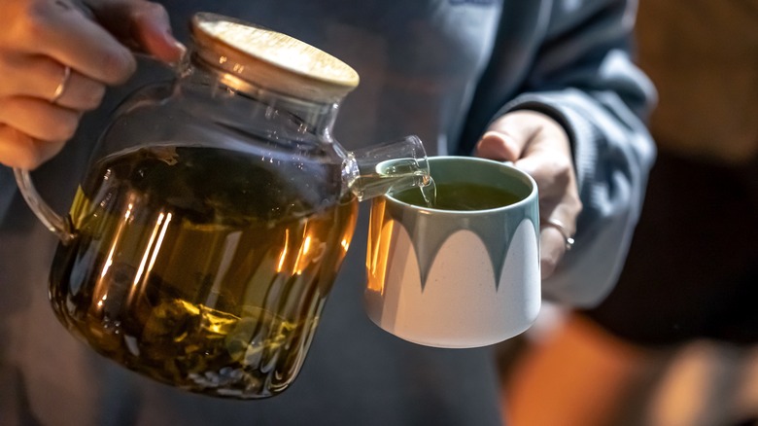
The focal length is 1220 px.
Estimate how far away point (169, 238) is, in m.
0.585
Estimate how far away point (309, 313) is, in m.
0.624
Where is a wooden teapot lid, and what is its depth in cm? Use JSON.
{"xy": [271, 58], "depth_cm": 54.9}
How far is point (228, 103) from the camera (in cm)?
60.3
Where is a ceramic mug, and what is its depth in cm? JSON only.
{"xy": [456, 256], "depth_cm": 59.6}
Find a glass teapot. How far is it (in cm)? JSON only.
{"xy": [219, 214], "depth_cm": 58.8}
